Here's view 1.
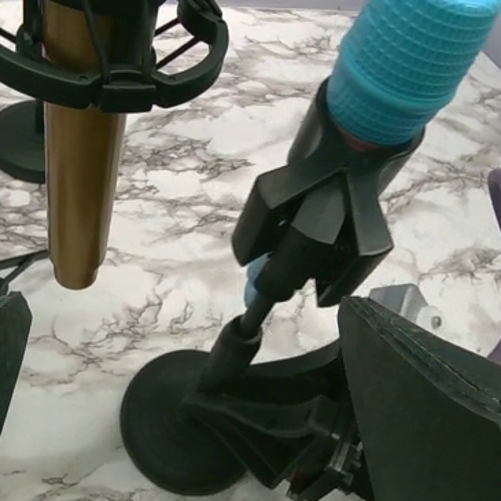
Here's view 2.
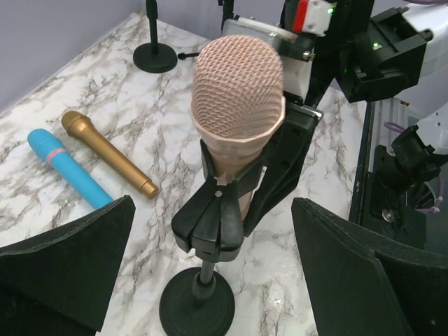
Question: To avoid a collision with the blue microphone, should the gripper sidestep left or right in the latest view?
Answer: Right.

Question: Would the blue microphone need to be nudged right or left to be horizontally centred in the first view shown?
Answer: Left.

